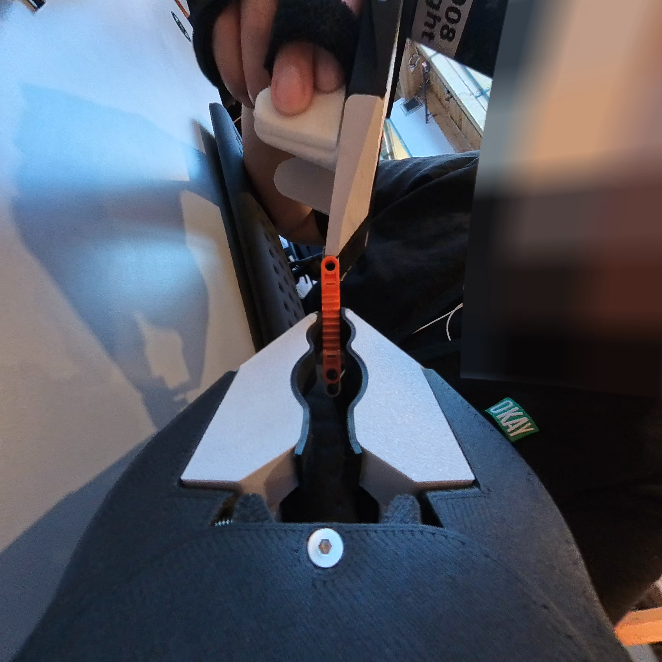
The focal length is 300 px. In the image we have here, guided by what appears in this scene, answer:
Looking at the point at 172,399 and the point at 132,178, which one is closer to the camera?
the point at 172,399

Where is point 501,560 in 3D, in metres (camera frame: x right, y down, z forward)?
(0.029, 0.040, 0.050)

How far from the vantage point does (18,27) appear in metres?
0.17

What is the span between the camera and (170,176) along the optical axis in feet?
0.81

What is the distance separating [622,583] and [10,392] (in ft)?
1.25

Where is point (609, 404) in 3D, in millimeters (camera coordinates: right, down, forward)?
(221, 59, 232)

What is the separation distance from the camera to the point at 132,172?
0.20 metres

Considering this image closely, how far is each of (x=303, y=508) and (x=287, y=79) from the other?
9.30 inches

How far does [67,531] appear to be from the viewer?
0.09 meters

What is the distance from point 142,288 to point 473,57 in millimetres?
232

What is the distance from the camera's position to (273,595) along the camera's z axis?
4.4 centimetres

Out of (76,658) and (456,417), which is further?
(456,417)

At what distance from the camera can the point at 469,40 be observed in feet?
0.57

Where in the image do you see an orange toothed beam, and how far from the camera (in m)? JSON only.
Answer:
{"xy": [331, 319], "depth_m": 0.133}

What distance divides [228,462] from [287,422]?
1.7 centimetres

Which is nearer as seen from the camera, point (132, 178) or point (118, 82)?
point (132, 178)

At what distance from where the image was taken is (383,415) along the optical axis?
79mm

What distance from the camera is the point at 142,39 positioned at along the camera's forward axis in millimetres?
310
